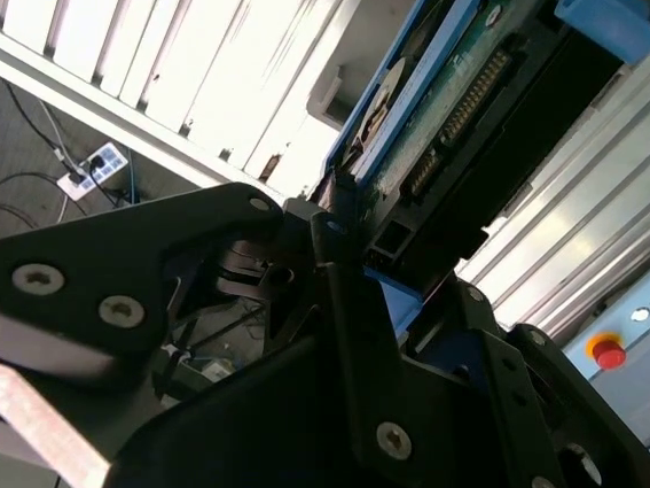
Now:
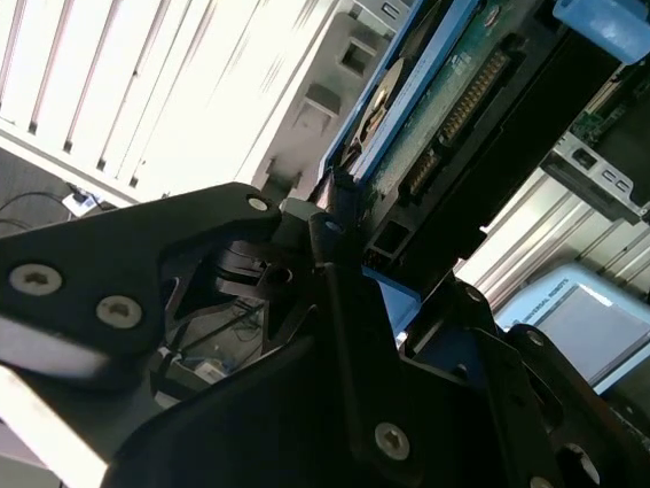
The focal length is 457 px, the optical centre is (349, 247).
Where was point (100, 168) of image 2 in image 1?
[97, 85]
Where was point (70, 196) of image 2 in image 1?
[66, 177]
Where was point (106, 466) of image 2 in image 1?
on the gripper
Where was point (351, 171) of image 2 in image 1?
moved
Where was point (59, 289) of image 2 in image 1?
on the gripper
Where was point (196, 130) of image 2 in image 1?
[234, 25]
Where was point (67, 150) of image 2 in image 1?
[50, 59]
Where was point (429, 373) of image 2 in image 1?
on the gripper
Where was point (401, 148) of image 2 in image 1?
moved
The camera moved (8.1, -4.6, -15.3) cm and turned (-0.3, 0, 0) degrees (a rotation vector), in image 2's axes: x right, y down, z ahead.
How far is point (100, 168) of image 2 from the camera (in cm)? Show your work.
Match in image 1: (97, 85)
Lens distortion: small
With the camera's turn undone = (97, 85) rotated by (0.3, 0, 0) degrees = (97, 82)
Shift in y = 82 − 168 = -86 px
Pixels from centre = 82 − 247 = -165 px
Depth = (focal length × move down − pixels from centre × move ahead) ÷ shift = (457 × (-4.6) − (-165) × (-15.3)) ÷ (-86) = (-2102.2 − 2524.5) ÷ (-86) = -4626.7 ÷ (-86) = 53.8 cm
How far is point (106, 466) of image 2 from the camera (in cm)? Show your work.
Match in image 1: it moves with the camera, so can't triangulate
Estimated depth ≈ 5.7 cm
